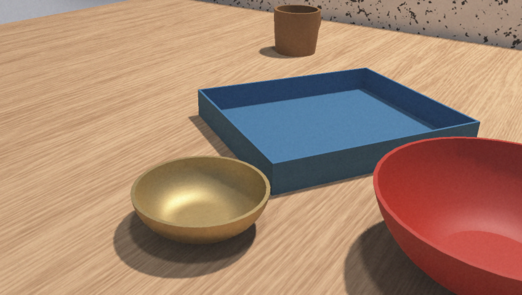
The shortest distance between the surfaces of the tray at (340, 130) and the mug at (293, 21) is 0.16 m.
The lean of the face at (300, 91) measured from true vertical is 0°.
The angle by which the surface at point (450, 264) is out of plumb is 18°.
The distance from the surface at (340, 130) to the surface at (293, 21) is 0.29 m.
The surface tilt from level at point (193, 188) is 42°.
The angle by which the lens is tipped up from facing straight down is 64°.
